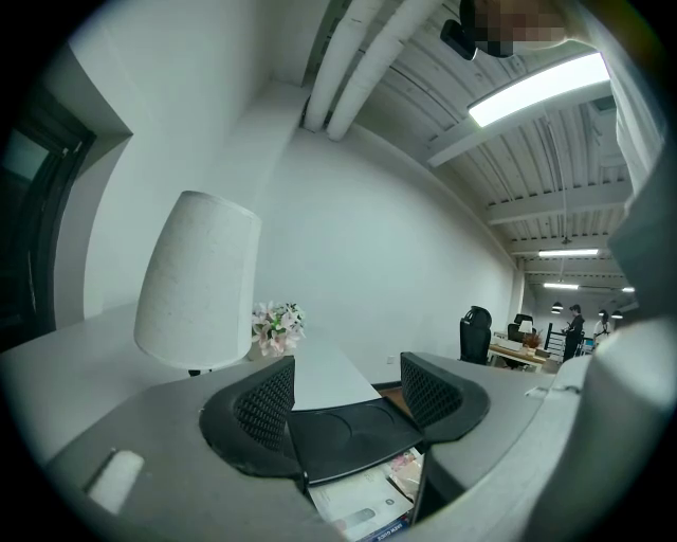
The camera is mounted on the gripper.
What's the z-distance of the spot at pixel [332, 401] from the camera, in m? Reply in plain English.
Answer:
The range from the camera to the spot at pixel [332, 401] is 0.36 meters.
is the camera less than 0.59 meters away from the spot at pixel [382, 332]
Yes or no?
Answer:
No.
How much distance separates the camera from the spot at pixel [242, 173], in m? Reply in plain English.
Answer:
The depth of the spot at pixel [242, 173] is 0.80 meters.
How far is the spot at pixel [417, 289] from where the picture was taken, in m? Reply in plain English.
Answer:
The distance from the camera to the spot at pixel [417, 289] is 1.55 meters.
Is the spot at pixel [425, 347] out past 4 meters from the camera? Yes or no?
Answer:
No.
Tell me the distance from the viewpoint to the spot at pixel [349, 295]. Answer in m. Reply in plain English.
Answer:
The spot at pixel [349, 295] lies at roughly 1.30 meters from the camera.
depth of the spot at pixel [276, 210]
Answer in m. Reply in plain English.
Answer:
Measured from the camera, the spot at pixel [276, 210] is 1.09 meters away.
